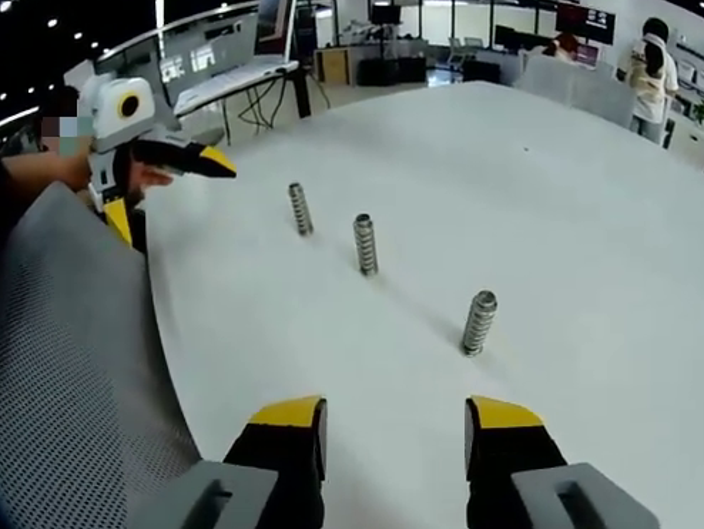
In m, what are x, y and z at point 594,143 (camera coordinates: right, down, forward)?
(0.551, -0.288, 0.486)

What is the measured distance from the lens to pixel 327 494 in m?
0.142

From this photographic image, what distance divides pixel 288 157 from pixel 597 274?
1.623 ft

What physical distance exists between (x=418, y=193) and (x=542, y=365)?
0.252 metres

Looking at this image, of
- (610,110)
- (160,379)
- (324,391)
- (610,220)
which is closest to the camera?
(324,391)

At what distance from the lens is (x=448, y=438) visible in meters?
0.157

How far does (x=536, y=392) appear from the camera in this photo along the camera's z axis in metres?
0.165

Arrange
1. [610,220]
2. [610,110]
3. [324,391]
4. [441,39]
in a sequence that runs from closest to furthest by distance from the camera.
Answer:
1. [324,391]
2. [610,220]
3. [610,110]
4. [441,39]

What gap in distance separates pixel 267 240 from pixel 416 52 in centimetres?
556.5

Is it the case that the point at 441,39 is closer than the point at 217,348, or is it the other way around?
the point at 217,348

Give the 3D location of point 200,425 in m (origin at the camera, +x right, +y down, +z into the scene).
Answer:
(-0.117, 0.118, 0.181)

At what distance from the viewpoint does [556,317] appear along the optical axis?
0.673ft

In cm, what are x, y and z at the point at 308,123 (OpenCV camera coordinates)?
(-11.0, -33.4, 65.9)

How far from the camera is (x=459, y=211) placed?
32.5cm

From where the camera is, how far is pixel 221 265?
31.0cm

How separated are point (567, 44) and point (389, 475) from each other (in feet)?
9.314

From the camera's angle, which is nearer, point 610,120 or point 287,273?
point 287,273

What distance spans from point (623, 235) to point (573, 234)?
8.6 cm

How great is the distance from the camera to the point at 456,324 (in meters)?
0.219

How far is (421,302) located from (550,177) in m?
0.322

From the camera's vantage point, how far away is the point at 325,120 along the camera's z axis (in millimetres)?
660

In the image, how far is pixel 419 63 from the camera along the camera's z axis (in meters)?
4.192

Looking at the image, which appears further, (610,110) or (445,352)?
(610,110)
